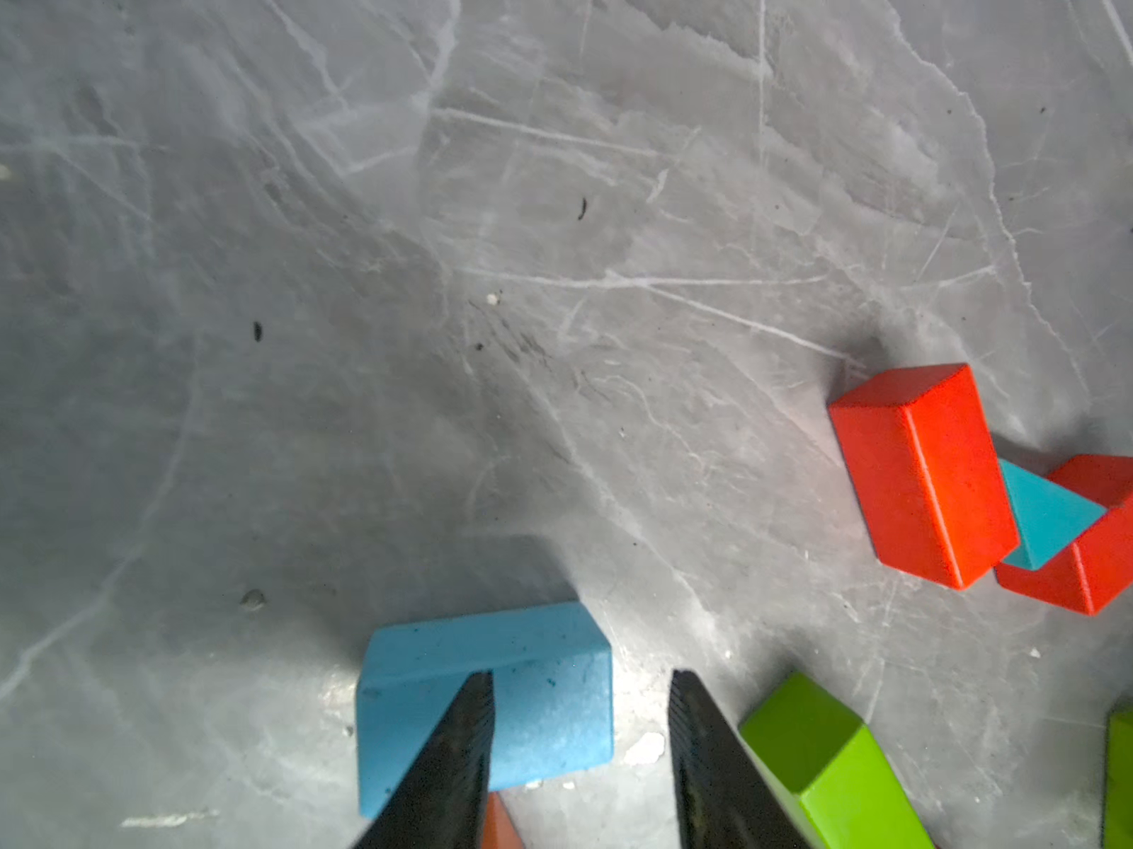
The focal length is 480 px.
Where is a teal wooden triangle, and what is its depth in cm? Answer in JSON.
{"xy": [1053, 514], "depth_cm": 15.6}
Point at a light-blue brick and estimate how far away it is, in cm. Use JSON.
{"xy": [543, 649], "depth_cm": 11.3}
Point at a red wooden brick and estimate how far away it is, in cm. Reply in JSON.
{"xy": [911, 429], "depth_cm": 13.9}
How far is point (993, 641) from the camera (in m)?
0.191
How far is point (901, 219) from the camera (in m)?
0.170
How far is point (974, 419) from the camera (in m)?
0.144
